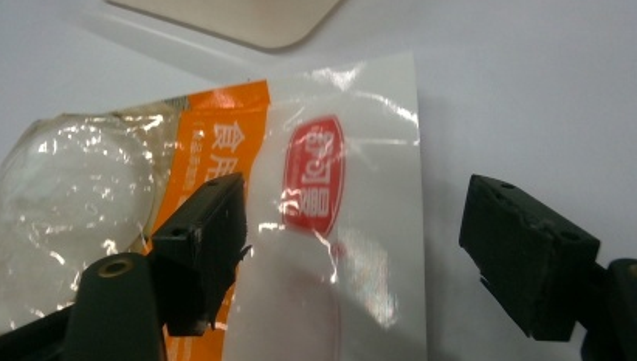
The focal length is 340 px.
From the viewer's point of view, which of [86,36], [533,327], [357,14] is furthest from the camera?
[86,36]

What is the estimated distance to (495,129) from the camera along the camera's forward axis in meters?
0.141

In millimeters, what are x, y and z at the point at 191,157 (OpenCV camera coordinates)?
(-53, -10, 141)

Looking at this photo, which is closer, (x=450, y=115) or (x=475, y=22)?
(x=450, y=115)

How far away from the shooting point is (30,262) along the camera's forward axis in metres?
0.128

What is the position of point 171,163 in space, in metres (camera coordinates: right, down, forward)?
(-0.062, -0.007, 0.142)

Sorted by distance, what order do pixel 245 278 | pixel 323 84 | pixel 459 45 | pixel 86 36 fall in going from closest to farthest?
pixel 245 278 < pixel 323 84 < pixel 459 45 < pixel 86 36

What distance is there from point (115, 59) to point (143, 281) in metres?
0.223

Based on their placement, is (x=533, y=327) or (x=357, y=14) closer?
(x=533, y=327)

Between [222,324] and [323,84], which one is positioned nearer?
[222,324]

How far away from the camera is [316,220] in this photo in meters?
0.120

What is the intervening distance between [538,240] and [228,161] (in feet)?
0.358

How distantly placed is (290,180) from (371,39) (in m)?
0.104

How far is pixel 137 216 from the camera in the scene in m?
0.133

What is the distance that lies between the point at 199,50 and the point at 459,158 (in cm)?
17.0

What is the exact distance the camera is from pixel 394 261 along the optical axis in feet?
0.366

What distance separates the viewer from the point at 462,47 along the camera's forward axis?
6.60 inches

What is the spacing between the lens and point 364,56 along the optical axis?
0.586 feet

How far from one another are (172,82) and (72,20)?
0.492ft

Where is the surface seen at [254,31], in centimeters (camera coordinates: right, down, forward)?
(-3.4, -8.1, 18.2)

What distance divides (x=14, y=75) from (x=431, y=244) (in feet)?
1.012

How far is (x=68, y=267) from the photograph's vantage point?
12.5cm

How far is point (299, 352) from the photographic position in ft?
0.349
